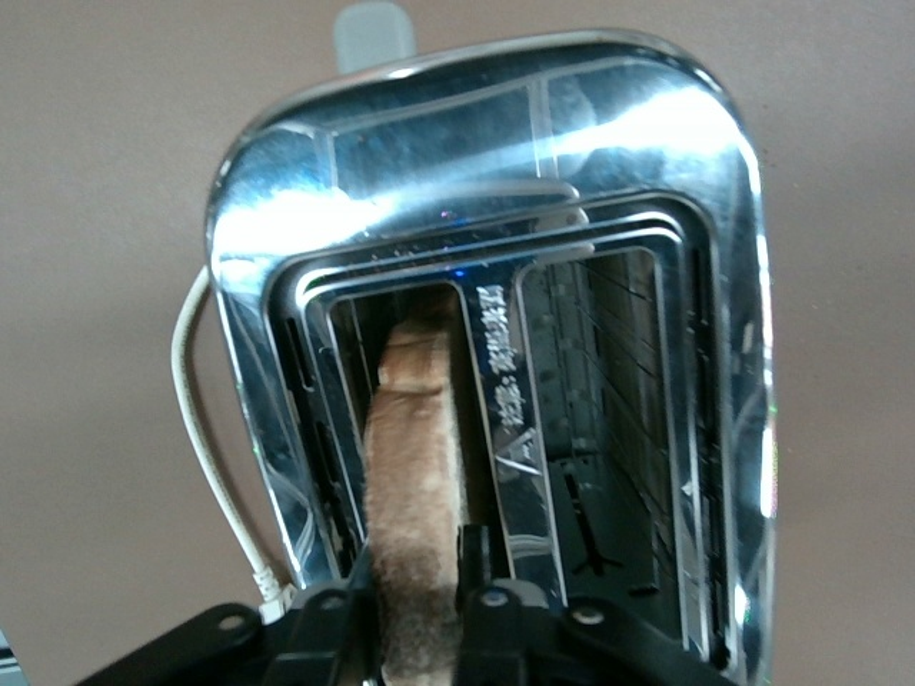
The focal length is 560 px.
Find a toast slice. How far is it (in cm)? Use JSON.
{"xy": [416, 485], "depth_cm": 13.0}
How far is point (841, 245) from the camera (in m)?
0.319
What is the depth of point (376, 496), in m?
0.129
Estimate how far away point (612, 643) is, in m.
0.100
